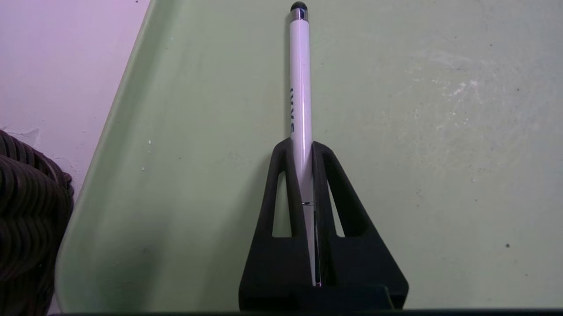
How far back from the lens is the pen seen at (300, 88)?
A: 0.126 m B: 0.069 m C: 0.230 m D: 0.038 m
A: 0.126 m
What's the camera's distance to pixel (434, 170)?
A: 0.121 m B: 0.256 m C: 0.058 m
A: 0.121 m
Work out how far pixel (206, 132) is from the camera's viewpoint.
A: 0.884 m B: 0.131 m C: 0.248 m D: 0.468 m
B: 0.131 m
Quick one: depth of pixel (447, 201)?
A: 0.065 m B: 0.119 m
B: 0.119 m
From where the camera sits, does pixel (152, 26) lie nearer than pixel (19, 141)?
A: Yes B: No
B: No
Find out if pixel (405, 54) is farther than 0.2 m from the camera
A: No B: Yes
A: No
